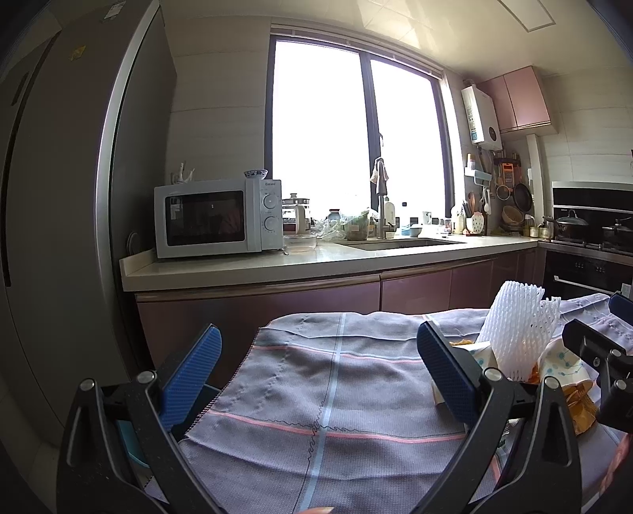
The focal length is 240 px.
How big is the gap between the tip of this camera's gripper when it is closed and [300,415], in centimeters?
15.4

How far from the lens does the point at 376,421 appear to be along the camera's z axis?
0.667ft

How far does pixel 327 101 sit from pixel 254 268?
1257 millimetres

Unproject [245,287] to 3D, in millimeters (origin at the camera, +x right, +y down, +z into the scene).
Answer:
(-192, 84, 612)

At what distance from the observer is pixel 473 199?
156.7 centimetres

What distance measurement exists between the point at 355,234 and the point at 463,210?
3.314 feet

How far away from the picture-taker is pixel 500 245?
0.978 m

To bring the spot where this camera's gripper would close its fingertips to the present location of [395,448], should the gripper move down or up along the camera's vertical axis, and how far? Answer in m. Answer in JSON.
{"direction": "down", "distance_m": 0.140}

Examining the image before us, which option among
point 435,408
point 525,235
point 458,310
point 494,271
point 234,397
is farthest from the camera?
point 525,235

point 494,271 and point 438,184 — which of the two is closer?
point 494,271

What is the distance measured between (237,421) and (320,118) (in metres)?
1.517

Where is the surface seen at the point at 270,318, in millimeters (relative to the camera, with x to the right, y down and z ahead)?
(-130, 173, 641)

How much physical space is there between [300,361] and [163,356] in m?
0.505

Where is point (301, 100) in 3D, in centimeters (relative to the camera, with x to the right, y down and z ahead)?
(-10.6, -94.6, 127.4)

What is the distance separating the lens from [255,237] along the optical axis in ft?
2.550

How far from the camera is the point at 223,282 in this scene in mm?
587

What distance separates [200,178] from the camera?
1031mm

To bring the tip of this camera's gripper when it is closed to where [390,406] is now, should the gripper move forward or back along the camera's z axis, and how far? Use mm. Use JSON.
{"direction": "forward", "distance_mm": 96}

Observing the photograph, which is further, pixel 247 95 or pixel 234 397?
pixel 247 95

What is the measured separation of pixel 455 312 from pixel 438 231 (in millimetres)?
1205

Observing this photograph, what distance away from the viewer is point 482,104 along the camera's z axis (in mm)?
1424

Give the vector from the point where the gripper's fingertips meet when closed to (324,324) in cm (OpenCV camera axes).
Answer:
(1.0, 9.1, 30.0)

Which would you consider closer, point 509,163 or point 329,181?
point 329,181

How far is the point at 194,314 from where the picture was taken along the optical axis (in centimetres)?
57.2

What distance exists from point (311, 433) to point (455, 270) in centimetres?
87.0

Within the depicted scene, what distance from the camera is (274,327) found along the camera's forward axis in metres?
0.427

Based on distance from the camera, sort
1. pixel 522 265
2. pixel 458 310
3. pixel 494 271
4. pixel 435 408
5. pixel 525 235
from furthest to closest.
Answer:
pixel 525 235
pixel 522 265
pixel 494 271
pixel 458 310
pixel 435 408
